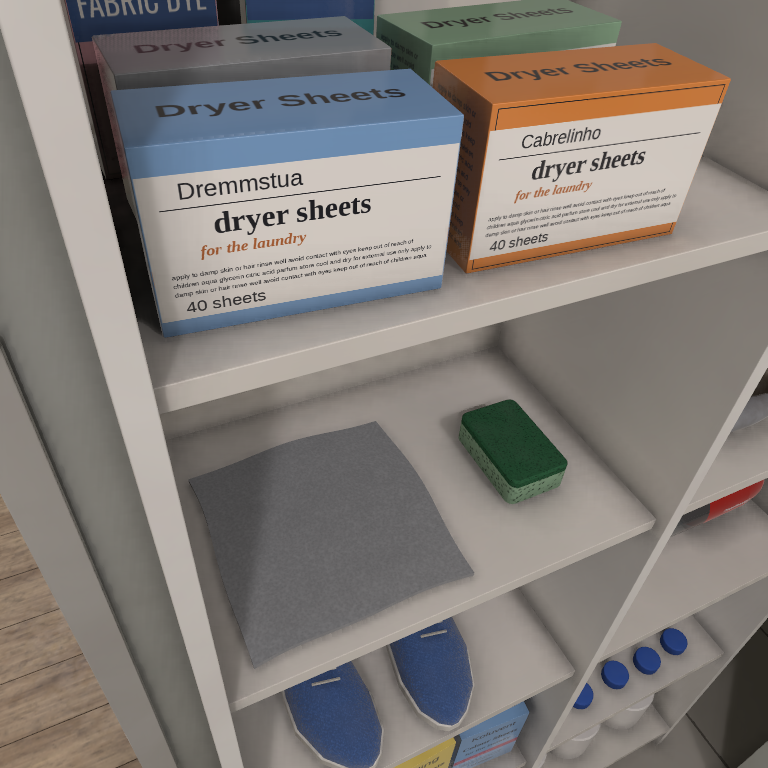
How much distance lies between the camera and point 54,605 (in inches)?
65.61

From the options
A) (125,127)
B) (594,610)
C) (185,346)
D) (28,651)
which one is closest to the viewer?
(125,127)

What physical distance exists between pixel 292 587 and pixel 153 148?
1.337 ft

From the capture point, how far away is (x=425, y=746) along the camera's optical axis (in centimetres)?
78.6

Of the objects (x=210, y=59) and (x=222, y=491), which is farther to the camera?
(x=222, y=491)

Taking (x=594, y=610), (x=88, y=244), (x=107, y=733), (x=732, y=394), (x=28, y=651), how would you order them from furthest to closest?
(x=28, y=651) → (x=107, y=733) → (x=594, y=610) → (x=732, y=394) → (x=88, y=244)

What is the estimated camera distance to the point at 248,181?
27.6 centimetres

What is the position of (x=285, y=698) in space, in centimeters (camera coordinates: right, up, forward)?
(-11.6, -37.0, 80.2)

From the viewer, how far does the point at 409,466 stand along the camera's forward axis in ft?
2.21

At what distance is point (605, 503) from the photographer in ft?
2.16

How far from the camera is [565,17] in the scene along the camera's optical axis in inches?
16.40

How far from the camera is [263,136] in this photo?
0.875ft

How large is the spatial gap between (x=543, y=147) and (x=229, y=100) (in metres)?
0.15

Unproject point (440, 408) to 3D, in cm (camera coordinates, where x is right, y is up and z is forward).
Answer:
(6.2, -2.7, 74.3)

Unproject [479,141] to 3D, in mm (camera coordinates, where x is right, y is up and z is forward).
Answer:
(45, 114, 321)

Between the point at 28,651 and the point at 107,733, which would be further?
the point at 28,651

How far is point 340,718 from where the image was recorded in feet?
2.49

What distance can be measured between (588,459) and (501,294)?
398mm

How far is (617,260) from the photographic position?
0.38m

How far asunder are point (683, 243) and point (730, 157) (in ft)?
0.42

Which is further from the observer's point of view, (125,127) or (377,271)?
(377,271)

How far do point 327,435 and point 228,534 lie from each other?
14.7 cm

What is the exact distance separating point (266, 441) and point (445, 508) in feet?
0.64
